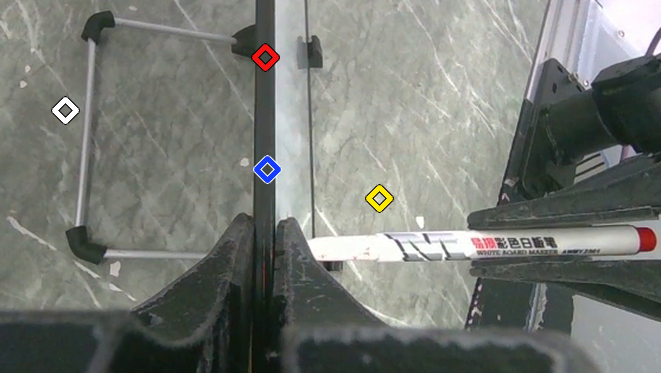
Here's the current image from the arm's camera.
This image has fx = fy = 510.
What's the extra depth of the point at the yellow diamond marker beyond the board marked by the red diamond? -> 10.7 inches.
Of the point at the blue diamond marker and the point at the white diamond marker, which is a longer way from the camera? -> The point at the white diamond marker.
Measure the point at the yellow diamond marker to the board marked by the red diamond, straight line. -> 11.1 inches.
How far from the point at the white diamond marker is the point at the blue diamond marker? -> 8.6 inches.
